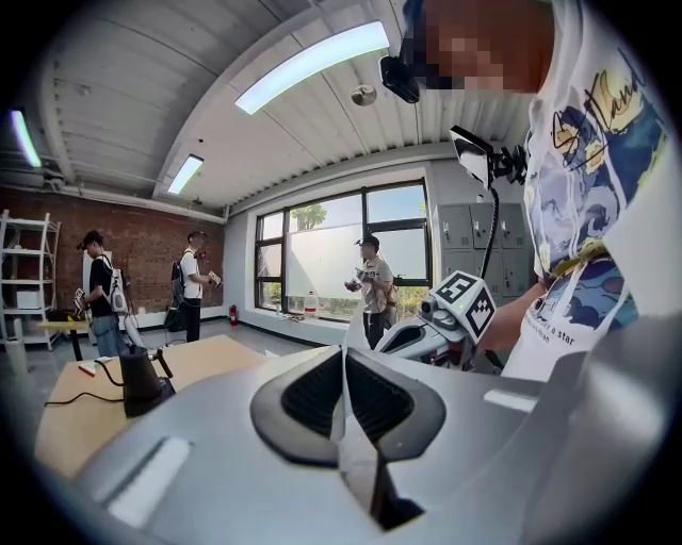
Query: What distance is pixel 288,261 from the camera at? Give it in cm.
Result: Somewhere near 314.7 centimeters.
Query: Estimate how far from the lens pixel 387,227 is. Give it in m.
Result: The camera is 2.290 meters from pixel 387,227.
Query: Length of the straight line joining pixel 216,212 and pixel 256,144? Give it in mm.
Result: 2712 millimeters or so.
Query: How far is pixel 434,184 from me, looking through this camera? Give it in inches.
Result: Close to 69.8 inches.
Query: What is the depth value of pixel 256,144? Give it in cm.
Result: Somewhere near 166.0 centimeters.
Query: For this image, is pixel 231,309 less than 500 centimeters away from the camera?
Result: yes
